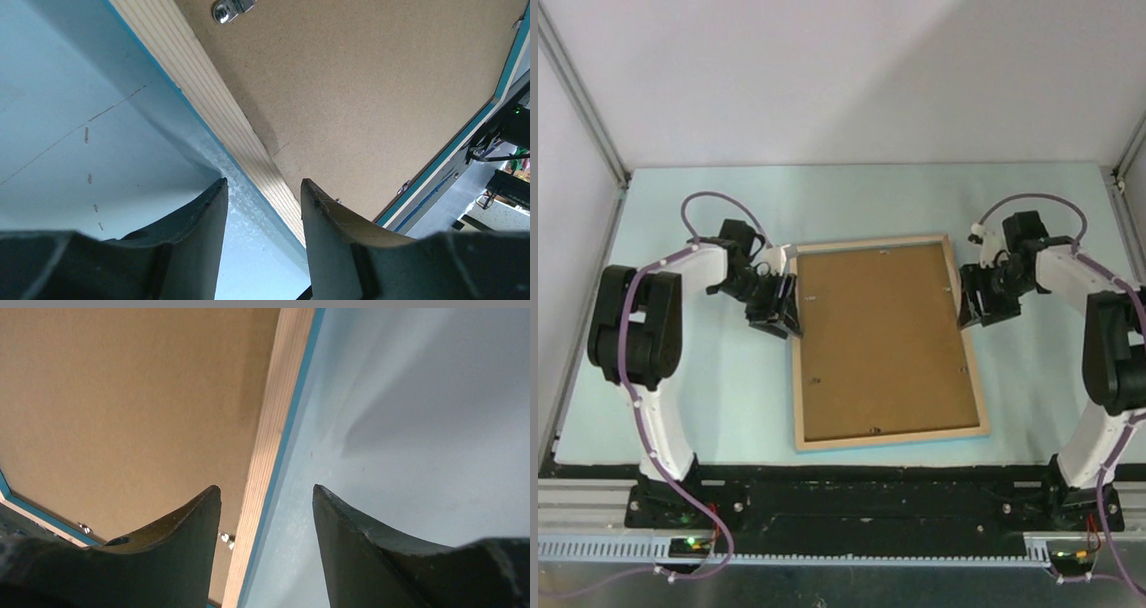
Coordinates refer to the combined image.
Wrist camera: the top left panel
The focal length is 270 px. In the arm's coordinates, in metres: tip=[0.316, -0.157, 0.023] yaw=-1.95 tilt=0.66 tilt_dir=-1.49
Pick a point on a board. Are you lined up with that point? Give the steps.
Board: at (375, 81)
Spot straight below the gripper: (259, 181)
Error right in the picture ≈ 0.105 m
Error up in the picture ≈ 0.033 m
Picture right, in the arm's axes = (cos(yaw), sin(yaw)) = (cos(-1.95), sin(-1.95)) = (-0.370, -0.929)
Picture up, in the arm's axes = (-sin(yaw), cos(yaw)) = (0.929, -0.370)
Move = error right · picture right + error up · picture up = 0.105 · (-0.370, -0.929) + 0.033 · (0.929, -0.370) = (-0.008, -0.110) m
Goal = tip + move = (0.316, -0.157) + (-0.008, -0.110) = (0.308, -0.267) m
Length of the move = √((-0.008)² + (-0.110)²) = 0.110 m
Lined up (within 0.02 m)? 0.110 ≥ 0.02, so no
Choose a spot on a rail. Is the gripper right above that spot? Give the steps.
Rail: at (206, 94)
Spot straight below the gripper: (259, 181)
Error right in the picture ≈ -0.026 m
Error up in the picture ≈ 0.059 m
Picture right, in the arm's axes = (cos(yaw), sin(yaw)) = (cos(-1.95), sin(-1.95)) = (-0.370, -0.929)
Picture up, in the arm's axes = (-sin(yaw), cos(yaw)) = (0.929, -0.370)
Move = error right · picture right + error up · picture up = -0.026 · (-0.370, -0.929) + 0.059 · (0.929, -0.370) = (0.064, 0.002) m
Goal = tip + move = (0.316, -0.157) + (0.064, 0.002) = (0.380, -0.155) m
Length of the move = √(0.064² + 0.002²) = 0.064 m
Lined up (within 0.02 m)? 0.064 ≥ 0.02, so no
